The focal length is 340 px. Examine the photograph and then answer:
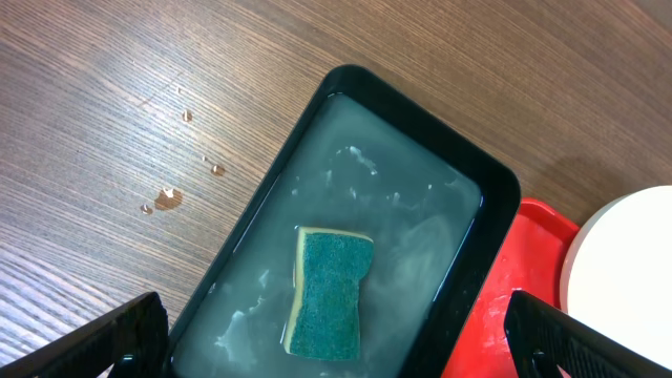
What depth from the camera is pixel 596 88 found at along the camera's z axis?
1.169 feet

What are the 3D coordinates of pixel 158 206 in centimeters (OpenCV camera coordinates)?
(-13.3, 1.2, 25.3)

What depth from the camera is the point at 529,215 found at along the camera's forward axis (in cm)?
31.9

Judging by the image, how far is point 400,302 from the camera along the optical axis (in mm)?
289

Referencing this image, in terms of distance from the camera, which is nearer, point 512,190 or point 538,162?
point 512,190

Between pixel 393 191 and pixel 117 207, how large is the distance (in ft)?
0.70

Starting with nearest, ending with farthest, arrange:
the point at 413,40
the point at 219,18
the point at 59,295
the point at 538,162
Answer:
the point at 59,295
the point at 219,18
the point at 413,40
the point at 538,162

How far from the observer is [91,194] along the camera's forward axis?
0.799 feet

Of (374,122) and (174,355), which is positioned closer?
(174,355)

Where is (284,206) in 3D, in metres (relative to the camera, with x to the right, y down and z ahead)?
(-0.042, 0.013, 0.272)

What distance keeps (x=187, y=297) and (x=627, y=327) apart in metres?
0.41

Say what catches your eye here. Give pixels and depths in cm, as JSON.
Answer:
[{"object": "sponge", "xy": [331, 294], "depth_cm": 24.7}]

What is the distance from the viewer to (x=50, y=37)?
0.24 metres

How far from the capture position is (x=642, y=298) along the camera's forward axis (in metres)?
0.34

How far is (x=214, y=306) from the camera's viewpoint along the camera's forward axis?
0.837ft

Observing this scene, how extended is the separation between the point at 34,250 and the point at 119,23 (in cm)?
17.5

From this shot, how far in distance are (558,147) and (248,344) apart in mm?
342

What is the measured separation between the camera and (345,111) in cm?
28.8
